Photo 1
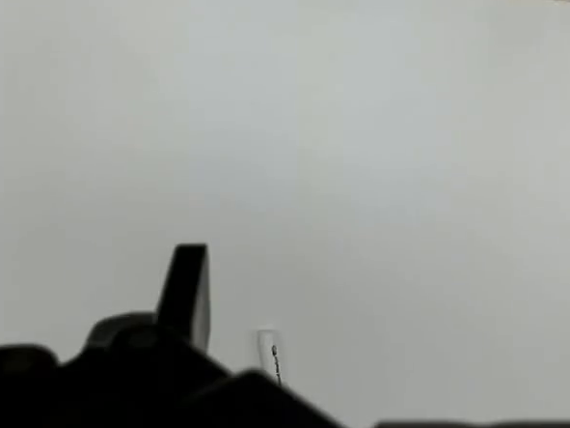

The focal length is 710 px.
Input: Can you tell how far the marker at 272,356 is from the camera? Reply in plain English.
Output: About 660 millimetres.
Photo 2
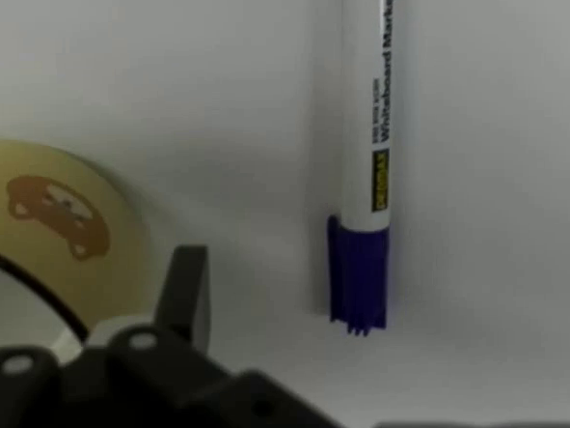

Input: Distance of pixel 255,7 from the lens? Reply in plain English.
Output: The depth is 208 millimetres.
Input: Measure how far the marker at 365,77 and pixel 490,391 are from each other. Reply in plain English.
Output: My estimate is 128 millimetres.
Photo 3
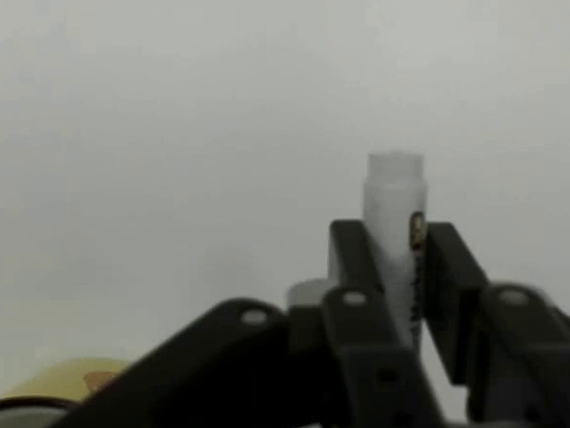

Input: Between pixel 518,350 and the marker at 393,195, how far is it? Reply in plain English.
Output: Close to 61 millimetres.
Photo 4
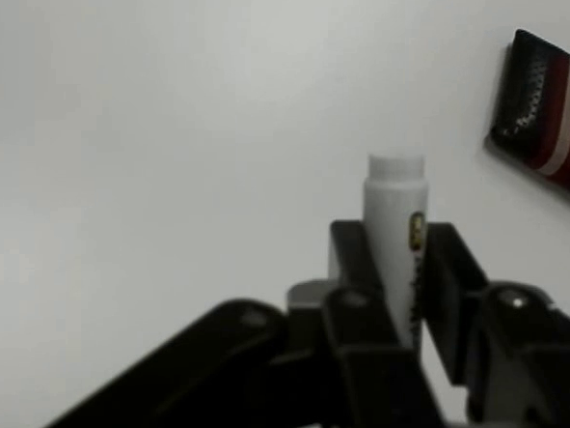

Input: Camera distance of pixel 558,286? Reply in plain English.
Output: Roughly 451 millimetres from the viewpoint.
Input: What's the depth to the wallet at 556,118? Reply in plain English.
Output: Roughly 472 millimetres.
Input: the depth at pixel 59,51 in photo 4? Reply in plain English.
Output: It's about 356 millimetres away.
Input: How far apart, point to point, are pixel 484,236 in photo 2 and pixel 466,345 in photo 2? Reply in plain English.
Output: Somewhere around 42 millimetres.
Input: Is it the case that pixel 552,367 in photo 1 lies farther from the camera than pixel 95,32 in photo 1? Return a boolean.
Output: True
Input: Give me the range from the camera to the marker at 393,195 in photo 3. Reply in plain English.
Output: It's about 164 millimetres away.
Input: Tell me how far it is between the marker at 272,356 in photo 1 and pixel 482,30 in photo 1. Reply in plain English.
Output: About 352 millimetres apart.
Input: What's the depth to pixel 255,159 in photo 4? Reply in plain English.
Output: Around 385 millimetres.
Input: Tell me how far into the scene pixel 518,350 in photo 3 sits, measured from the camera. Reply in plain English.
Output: 109 millimetres or so.
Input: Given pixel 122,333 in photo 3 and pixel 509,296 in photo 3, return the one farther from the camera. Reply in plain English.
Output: Pixel 122,333 in photo 3 is further.
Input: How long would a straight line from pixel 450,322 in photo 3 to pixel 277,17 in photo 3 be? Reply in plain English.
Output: Looks like 175 millimetres.
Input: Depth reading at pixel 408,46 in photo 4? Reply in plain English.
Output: Its depth is about 469 millimetres.
